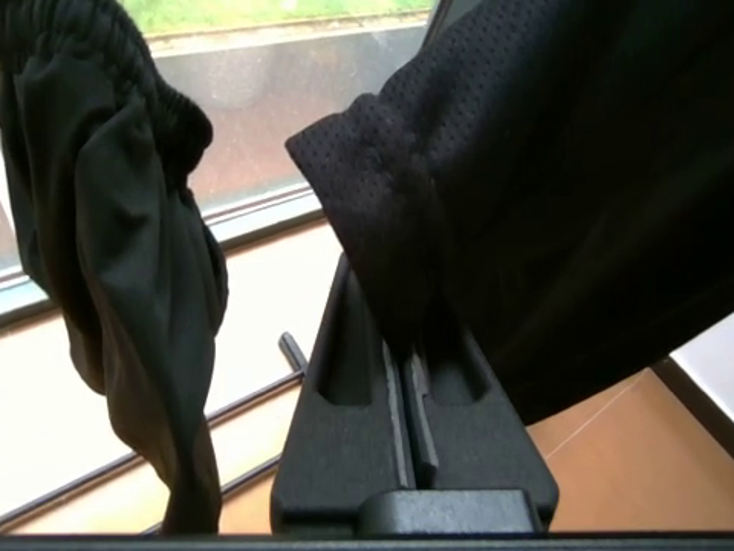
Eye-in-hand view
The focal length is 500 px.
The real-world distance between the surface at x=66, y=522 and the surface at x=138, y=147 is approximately 1.101 m.
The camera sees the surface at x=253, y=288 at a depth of 1.444 m.
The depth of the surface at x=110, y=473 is 1.054 m.
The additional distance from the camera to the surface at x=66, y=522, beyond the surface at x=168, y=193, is 0.760 m.
